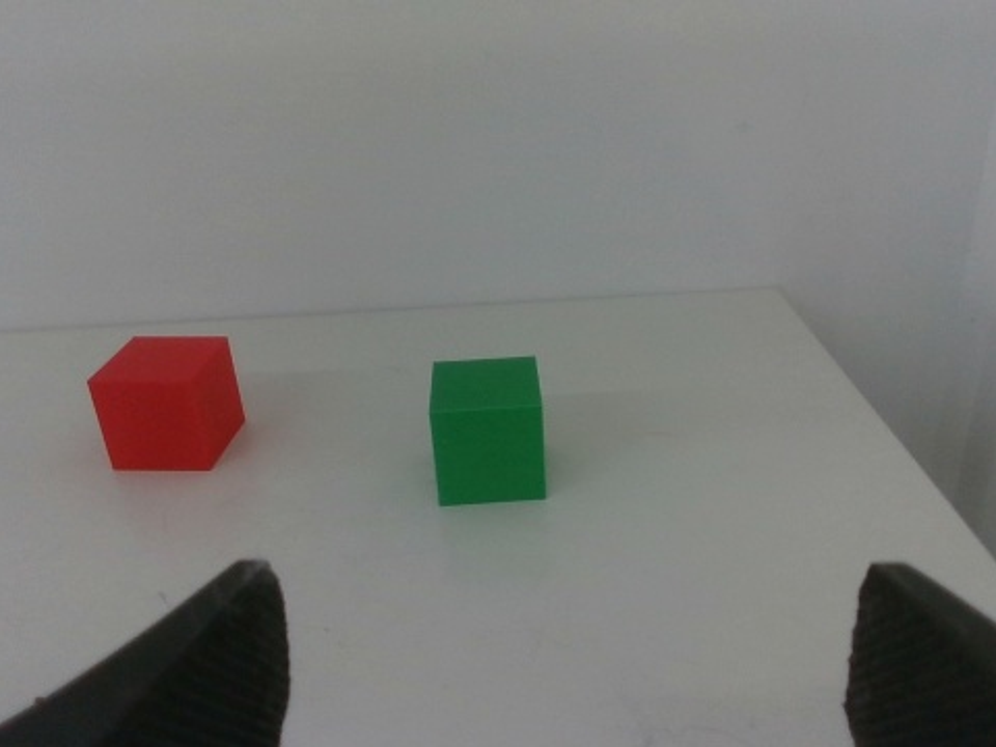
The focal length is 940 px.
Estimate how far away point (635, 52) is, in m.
0.59
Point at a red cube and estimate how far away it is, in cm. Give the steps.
Position in the image: (167, 403)
Opposite edges: (94, 403), (241, 403)
Apparent span = 241 - 94 = 147 px
Actual span: about 7.3 cm
Depth = focal length * actual span / apparent span = 940 * 7.3 / 147 = 46.7 cm
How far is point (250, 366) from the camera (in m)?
0.59
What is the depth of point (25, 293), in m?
0.64
